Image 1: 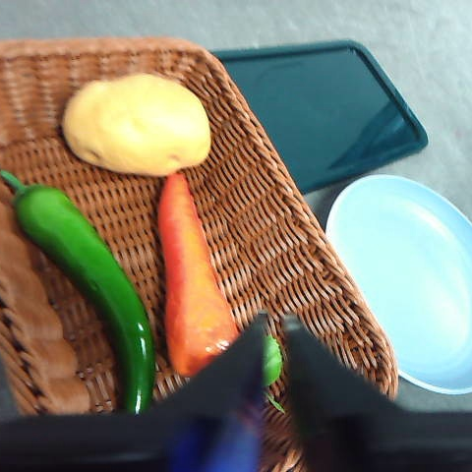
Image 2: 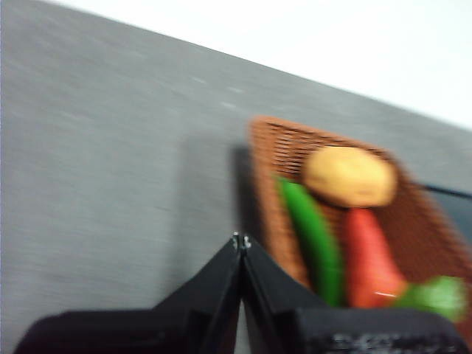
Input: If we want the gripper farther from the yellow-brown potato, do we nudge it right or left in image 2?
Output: left
